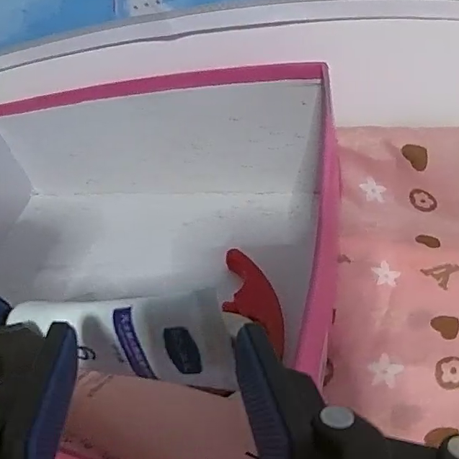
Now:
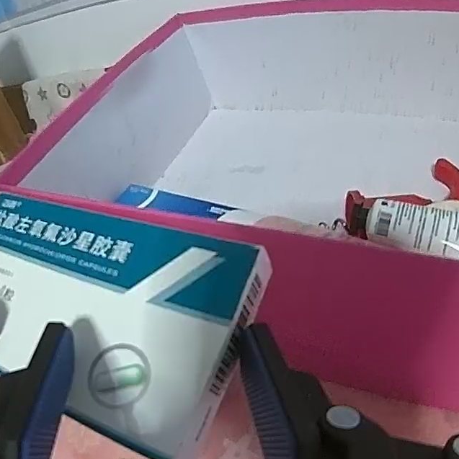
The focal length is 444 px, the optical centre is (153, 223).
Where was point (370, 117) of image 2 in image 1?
[178, 197]
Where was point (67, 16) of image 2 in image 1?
out of view
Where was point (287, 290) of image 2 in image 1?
hidden
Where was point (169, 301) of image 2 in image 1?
out of view
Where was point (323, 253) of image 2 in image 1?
out of view
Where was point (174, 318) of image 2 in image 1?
out of view
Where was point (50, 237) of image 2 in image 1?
out of view
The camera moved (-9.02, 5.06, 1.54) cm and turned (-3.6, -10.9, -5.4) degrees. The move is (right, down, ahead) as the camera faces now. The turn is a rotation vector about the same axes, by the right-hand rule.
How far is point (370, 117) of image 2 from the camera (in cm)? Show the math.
Same point in image 1: (178, 197)
Lens distortion: too large to triangulate
Estimated depth ≈ 33.4 cm
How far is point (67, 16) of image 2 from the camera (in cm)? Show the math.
Same point in image 1: out of view, so can't triangulate
Estimated depth ≈ 49.4 cm
